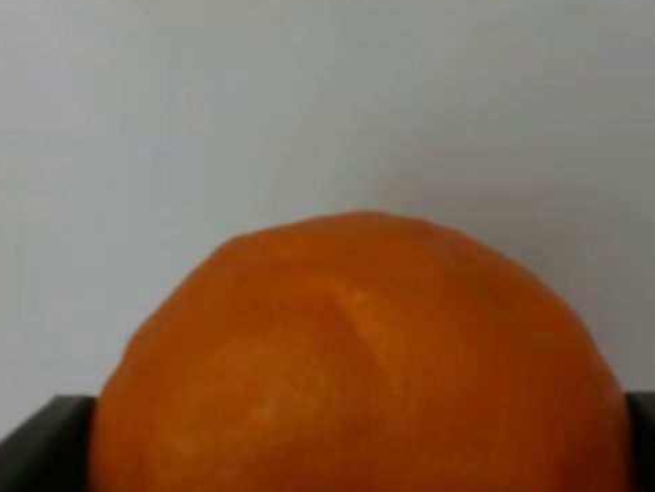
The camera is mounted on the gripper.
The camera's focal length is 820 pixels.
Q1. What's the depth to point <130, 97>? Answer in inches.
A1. Approx. 7.4 inches

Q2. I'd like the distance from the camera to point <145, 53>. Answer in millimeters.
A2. Approx. 184 millimeters

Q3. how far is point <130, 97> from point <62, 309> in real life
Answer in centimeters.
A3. Approx. 5.6 centimeters

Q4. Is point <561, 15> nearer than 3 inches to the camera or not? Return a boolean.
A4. False

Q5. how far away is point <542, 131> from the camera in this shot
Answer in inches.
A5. Approx. 6.6 inches

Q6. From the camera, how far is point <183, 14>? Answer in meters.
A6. Approx. 0.181 meters

